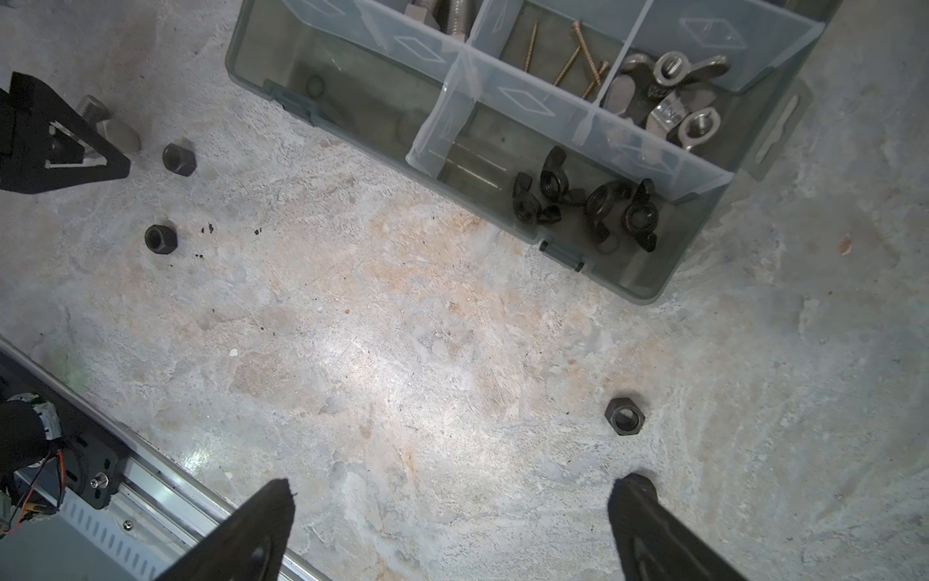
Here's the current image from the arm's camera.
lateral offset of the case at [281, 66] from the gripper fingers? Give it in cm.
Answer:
Left by 12.1 cm.
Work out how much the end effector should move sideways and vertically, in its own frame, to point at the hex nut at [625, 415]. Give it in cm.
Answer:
Right by 12.6 cm, down by 7.5 cm.
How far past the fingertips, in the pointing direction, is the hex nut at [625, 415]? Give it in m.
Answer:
0.110 m.
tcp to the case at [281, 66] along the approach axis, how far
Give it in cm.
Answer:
23.3 cm.
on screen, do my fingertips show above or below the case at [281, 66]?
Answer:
Below.
